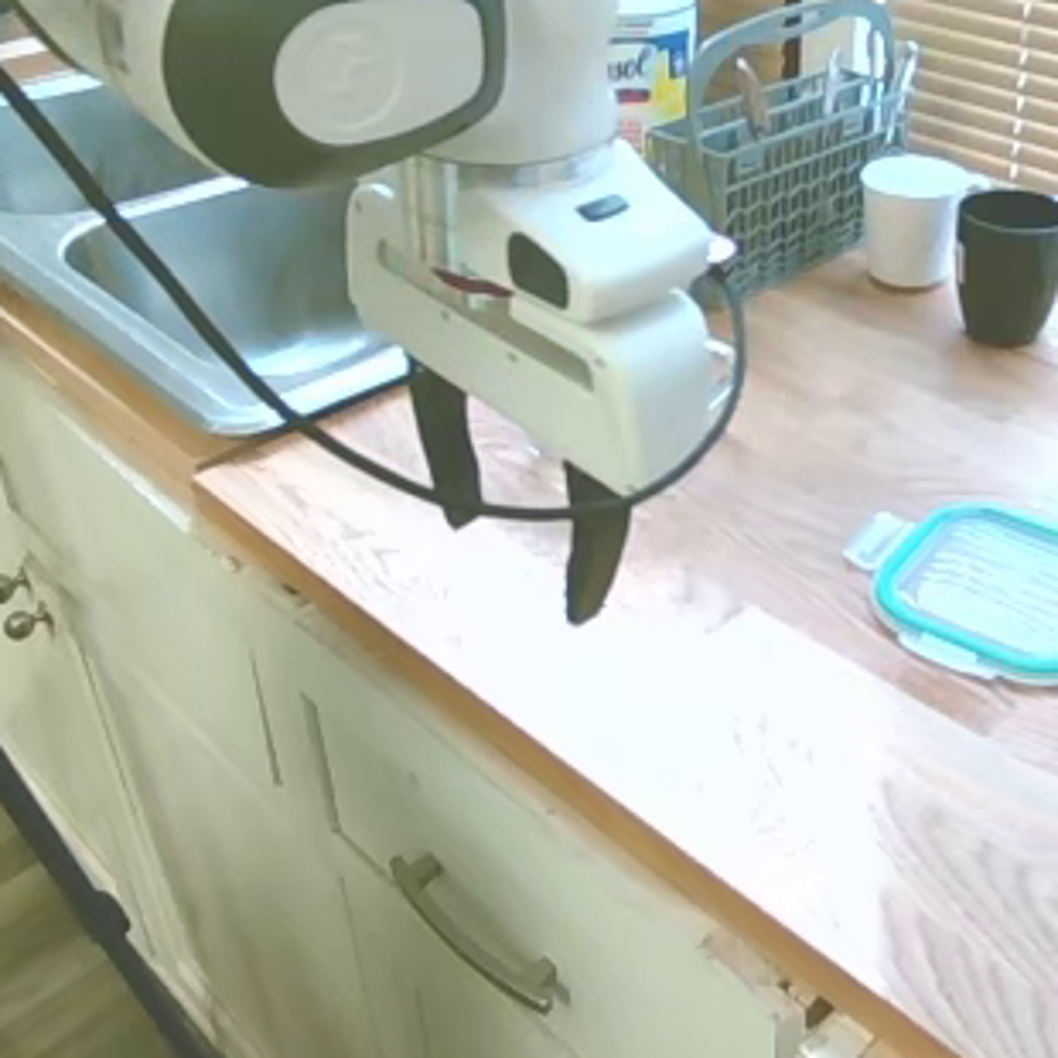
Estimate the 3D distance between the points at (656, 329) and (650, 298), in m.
0.014
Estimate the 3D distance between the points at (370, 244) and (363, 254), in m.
0.009
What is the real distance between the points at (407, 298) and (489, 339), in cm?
5.6
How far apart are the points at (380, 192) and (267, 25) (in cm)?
18.8
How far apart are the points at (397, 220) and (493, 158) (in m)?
0.103
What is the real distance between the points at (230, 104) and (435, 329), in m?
0.194
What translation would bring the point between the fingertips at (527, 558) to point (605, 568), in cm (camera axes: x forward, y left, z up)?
-3.9, -4.0, 0.0
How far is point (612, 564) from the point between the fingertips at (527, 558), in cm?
5.6
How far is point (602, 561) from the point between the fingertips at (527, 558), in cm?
6.0
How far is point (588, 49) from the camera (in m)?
0.470
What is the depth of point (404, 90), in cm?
41.1
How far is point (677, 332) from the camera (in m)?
0.491
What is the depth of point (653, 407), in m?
0.488
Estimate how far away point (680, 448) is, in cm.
50.6
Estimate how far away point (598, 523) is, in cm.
55.9
